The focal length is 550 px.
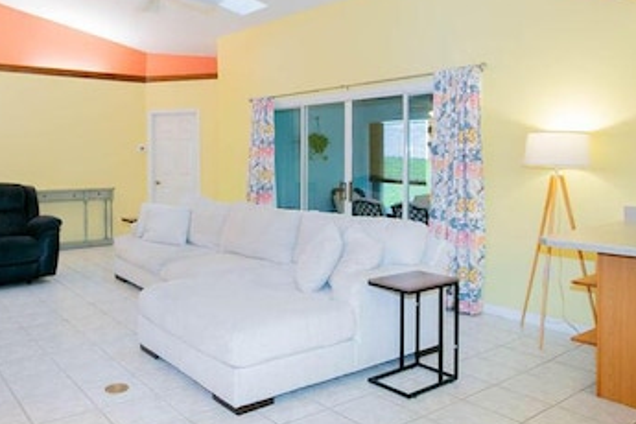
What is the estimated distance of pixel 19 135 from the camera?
691 cm

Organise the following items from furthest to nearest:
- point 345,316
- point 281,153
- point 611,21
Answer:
point 281,153
point 611,21
point 345,316

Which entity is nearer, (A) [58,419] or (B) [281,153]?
(A) [58,419]

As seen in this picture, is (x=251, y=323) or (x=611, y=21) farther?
(x=611, y=21)

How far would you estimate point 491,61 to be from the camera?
15.6 feet

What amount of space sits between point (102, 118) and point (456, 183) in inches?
207

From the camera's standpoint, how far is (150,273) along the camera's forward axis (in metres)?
4.94

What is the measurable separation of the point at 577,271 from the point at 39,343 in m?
3.99

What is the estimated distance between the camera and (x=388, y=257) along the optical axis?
379 centimetres

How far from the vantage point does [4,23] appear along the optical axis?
23.1ft

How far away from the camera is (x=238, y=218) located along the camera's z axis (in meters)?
4.94

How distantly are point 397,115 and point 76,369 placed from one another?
12.2ft

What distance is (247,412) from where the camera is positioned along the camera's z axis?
9.66 feet

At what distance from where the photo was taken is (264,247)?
4.51m

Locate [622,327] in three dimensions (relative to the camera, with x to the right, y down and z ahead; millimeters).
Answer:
(1583, 594, 3309)

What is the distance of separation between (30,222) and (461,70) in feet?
14.8

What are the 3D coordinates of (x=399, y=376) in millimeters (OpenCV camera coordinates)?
(460, 985, 3564)

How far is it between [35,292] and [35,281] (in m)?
0.46

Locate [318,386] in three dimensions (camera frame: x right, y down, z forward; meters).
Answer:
(-0.02, 1.00, 3.34)

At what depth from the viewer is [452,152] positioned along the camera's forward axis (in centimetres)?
494

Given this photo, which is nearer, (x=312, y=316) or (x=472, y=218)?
(x=312, y=316)

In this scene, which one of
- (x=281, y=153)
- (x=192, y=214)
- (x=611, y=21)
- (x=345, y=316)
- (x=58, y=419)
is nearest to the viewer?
(x=58, y=419)

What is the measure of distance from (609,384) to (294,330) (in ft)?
5.73
